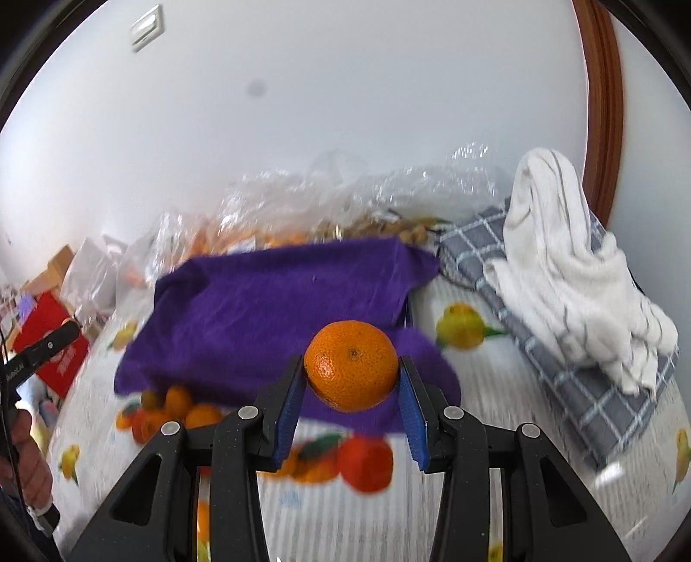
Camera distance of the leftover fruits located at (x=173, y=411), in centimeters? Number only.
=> 19.5
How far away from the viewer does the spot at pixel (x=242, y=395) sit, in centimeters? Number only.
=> 20.2
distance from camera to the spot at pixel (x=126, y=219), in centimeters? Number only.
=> 46.8
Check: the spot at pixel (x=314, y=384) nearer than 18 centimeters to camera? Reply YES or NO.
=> YES
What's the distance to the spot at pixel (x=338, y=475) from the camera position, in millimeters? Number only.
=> 166
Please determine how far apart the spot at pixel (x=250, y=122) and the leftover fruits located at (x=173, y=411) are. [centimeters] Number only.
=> 41.5
